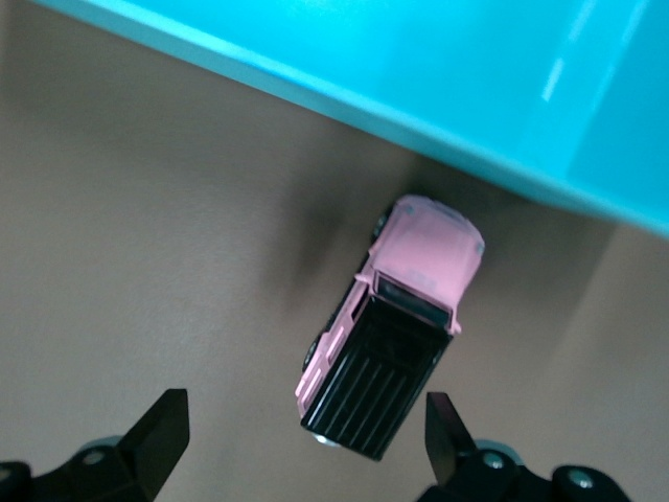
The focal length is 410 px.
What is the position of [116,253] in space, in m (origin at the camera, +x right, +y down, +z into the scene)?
(-0.121, 0.001, 0.221)

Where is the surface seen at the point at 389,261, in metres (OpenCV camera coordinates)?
(0.025, 0.004, 0.193)

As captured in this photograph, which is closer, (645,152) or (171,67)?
(645,152)

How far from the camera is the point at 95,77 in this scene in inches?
8.10

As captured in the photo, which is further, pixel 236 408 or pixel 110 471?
pixel 236 408

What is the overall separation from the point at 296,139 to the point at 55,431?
223 mm

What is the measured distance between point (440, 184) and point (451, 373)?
0.360 ft

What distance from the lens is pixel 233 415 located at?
23.9 centimetres

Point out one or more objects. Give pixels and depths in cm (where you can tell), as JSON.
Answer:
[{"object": "bin wall", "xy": [346, 85]}, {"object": "jeep", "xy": [389, 331], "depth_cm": 18.2}]

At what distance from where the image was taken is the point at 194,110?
0.686 ft

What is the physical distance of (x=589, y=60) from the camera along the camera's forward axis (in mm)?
208

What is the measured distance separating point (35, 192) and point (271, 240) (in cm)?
12.9

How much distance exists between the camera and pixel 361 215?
22.0cm

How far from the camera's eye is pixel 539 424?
0.242 m

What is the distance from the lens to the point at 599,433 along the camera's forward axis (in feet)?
0.800

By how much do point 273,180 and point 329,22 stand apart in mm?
84

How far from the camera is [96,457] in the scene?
105mm

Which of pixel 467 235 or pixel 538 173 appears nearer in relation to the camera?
pixel 538 173
